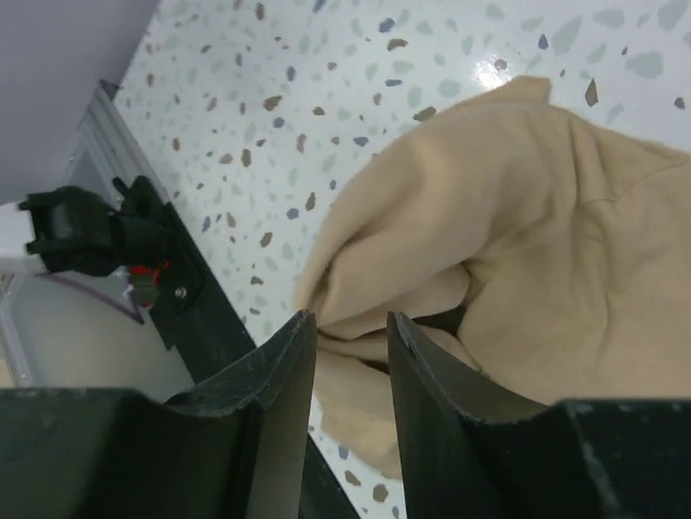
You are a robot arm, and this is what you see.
Q1. Judging by depth only, is the surface at (144,320) nearer to the viewer than the surface at (457,495)?
A1. No

Q2. Depth of the surface at (424,141) from the viewer? Roughly is fine.
A2. 24 cm

Q3. depth from camera for the surface at (650,233)
Roughly is fine.
A3. 27 cm

Q4. What's the distance to the surface at (481,27) from the camera position? Roughly is fine.
A4. 33 cm

Q5. Assess if the surface at (327,501) is at a larger distance from the camera than the surface at (163,282).
A5. No

